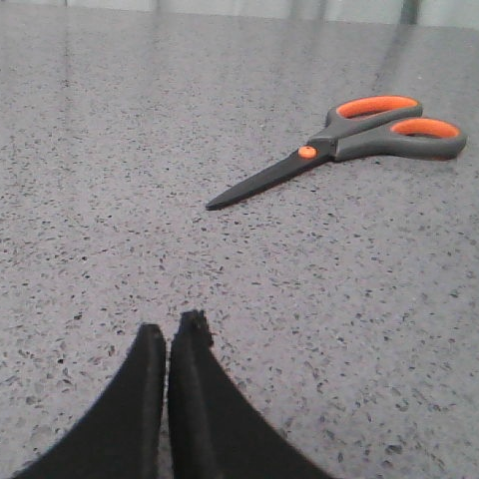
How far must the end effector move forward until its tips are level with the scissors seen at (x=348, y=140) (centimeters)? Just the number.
19.7

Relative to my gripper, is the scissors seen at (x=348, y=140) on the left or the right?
right

